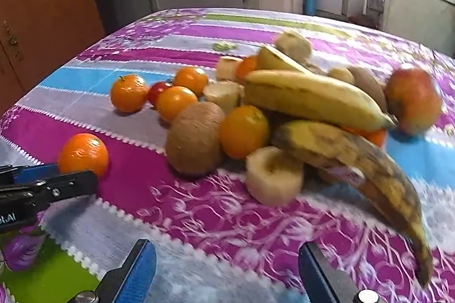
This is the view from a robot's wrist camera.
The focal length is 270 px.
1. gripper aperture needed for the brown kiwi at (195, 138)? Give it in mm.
That'd be about 40 mm.
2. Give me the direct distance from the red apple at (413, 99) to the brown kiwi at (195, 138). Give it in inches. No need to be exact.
Approximately 7 in.
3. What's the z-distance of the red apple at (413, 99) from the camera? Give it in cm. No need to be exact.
It's about 18 cm away.
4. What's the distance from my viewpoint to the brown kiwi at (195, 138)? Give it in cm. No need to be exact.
The camera is 19 cm from the brown kiwi at (195, 138).
